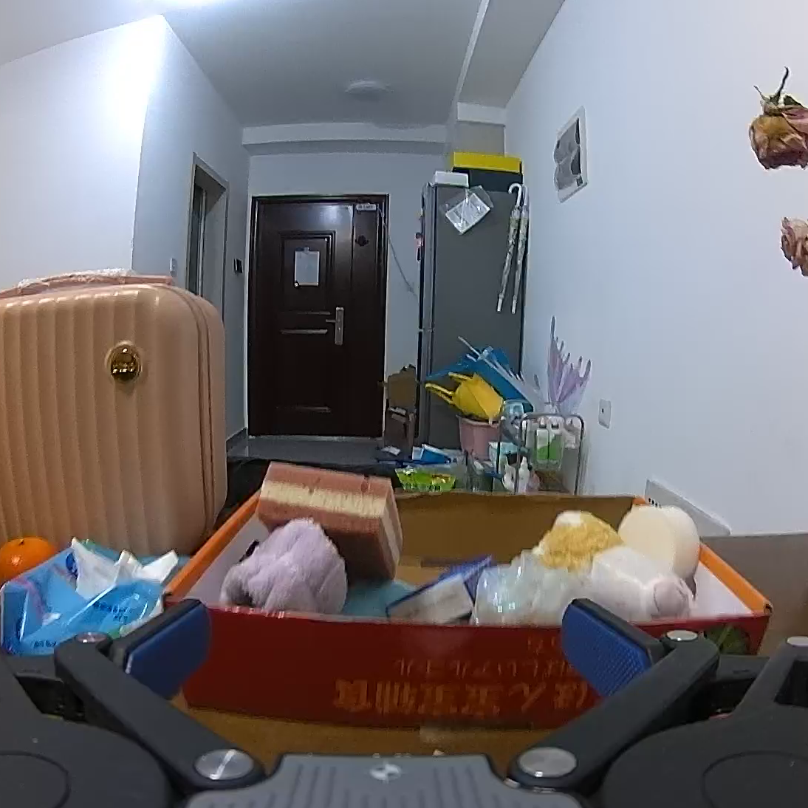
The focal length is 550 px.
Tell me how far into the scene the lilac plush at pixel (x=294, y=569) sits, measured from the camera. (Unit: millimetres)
It's roughly 258 mm from the lens.

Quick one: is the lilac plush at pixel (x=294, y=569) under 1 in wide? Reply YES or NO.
NO

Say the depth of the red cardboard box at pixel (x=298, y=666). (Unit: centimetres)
That's 25.6 cm.

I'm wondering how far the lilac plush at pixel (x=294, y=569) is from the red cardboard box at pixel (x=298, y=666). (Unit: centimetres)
About 4.9 cm.

